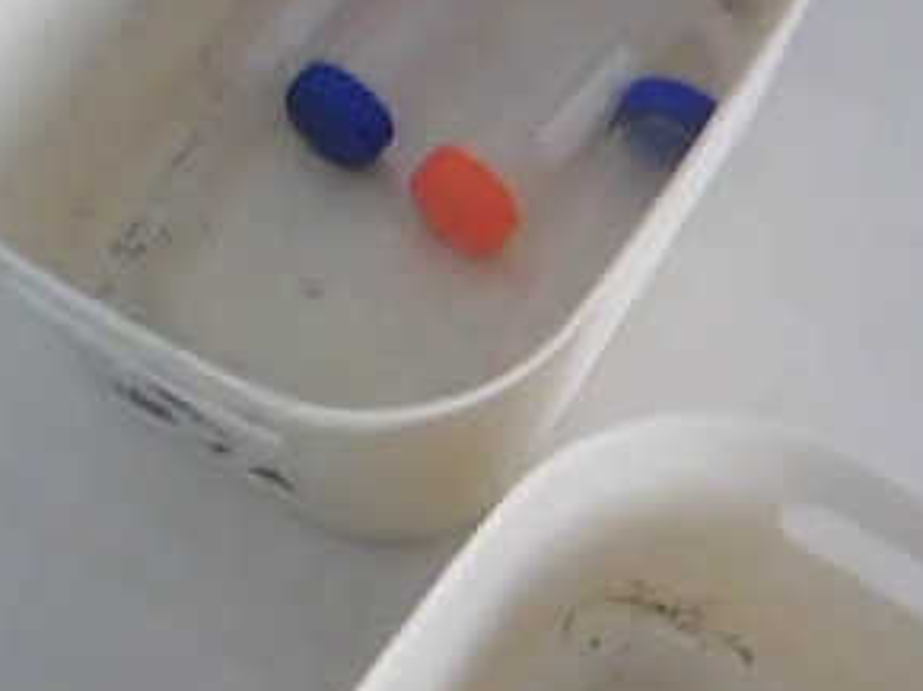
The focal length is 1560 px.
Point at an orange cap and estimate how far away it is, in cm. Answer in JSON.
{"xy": [459, 202], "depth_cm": 47.6}
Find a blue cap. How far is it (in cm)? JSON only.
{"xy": [338, 113], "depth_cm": 48.4}
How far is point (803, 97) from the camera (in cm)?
51.3
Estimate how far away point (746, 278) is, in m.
0.495
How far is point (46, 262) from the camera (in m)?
0.475
